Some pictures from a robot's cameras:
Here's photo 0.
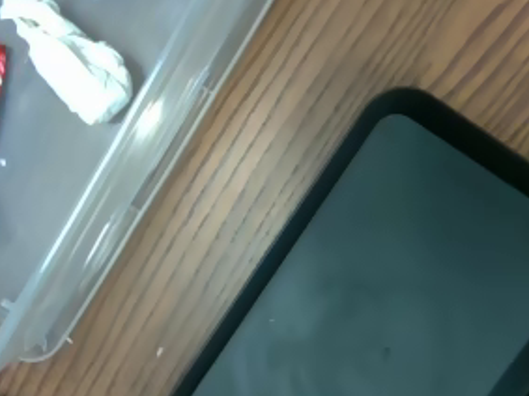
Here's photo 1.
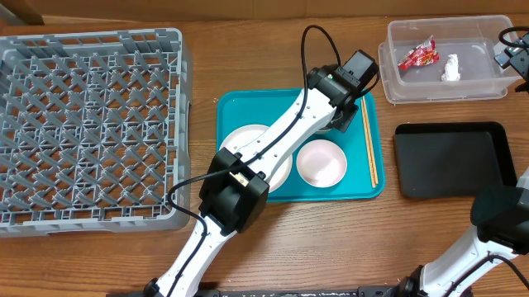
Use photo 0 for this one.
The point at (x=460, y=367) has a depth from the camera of 14 inches.
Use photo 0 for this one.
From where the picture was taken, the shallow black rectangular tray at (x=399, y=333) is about 14 inches away.
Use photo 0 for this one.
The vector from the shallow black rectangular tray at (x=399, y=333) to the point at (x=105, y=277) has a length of 7 inches.
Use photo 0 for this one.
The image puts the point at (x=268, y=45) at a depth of 14 inches.
